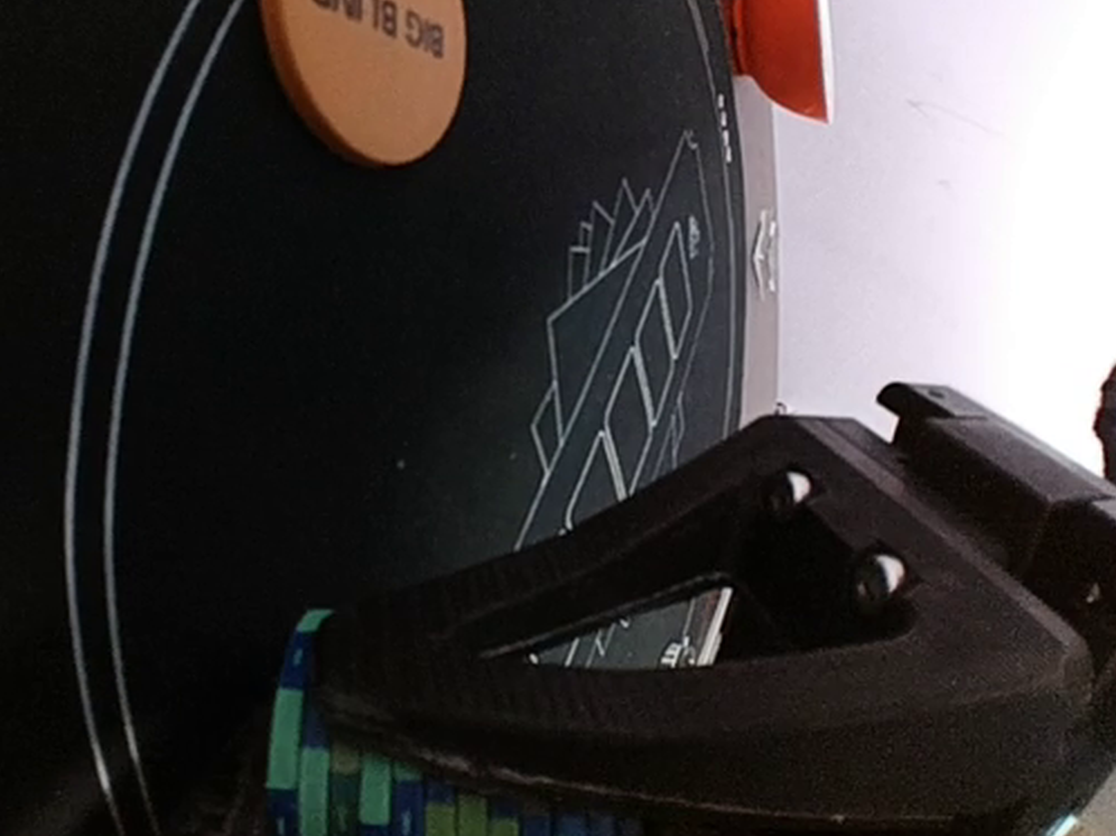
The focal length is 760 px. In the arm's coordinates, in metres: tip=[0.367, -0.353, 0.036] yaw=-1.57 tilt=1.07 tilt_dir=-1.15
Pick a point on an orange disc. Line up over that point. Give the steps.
Orange disc: at (361, 1)
Spot straight below the gripper: (456, 738)
Gap right in the picture ≈ 0.007 m (measured parallel to the ground, though from here the point appears left of the landing spot)
Gap up in the picture ≈ 0.104 m
Picture right, in the arm's axes = (cos(yaw), sin(yaw)) = (cos(-1.57), sin(-1.57)) = (0.001, -1.000)
Picture up, in the arm's axes = (-sin(yaw), cos(yaw)) = (1.000, 0.001)
Move = gap right × picture right + gap up × picture up = 0.007 × (0.001, -1.000) + 0.104 × (1.000, 0.001) = (0.104, -0.007) m
Goal = tip + move = (0.367, -0.353) + (0.104, -0.007) = (0.471, -0.360) m
Length of the move = √(0.104² + (-0.007)²) = 0.104 m
Lined up before the move (within 0.02 m)? 0.104 ≥ 0.02, so no
